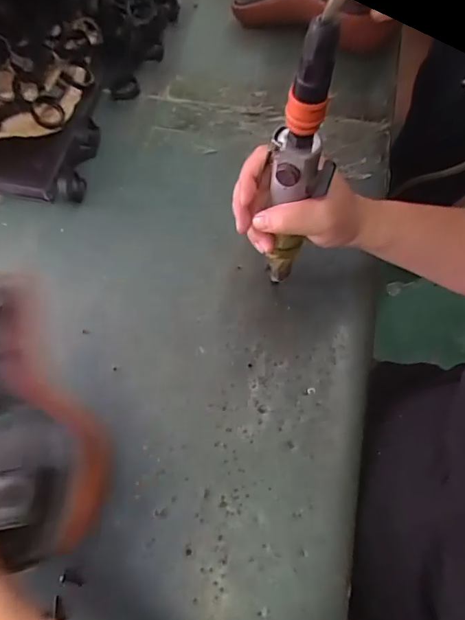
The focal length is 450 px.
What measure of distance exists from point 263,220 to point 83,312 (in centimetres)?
25.8

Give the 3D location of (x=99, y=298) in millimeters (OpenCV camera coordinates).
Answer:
(-159, -14, 542)

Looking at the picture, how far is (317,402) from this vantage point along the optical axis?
1.578ft

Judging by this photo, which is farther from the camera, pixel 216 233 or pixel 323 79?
pixel 216 233

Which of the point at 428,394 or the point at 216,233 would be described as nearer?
the point at 428,394

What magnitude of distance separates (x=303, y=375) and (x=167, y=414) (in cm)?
15.4

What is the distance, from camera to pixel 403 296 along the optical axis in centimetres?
130.7

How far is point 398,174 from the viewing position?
0.624 m

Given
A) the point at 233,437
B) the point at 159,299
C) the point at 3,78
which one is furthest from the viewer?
the point at 3,78

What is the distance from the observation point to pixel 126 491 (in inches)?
17.71

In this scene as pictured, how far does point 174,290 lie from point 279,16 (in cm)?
42.5

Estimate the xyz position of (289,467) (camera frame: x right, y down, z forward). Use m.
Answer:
(0.058, 0.160, 0.459)

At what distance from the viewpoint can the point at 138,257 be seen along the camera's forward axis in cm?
55.7

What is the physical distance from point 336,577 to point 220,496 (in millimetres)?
129

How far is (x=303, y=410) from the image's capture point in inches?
18.86

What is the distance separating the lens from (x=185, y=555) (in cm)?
43.1

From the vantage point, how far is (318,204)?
0.373 m

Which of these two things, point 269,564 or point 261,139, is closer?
point 269,564

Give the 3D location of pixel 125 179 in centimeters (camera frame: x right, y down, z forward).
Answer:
(-14.0, -17.1, 58.9)

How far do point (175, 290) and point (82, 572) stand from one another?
0.301m

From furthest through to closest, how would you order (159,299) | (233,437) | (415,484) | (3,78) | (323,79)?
(3,78) > (159,299) > (233,437) > (415,484) > (323,79)

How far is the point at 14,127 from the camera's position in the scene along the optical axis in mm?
614

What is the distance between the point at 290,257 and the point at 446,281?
0.163 m
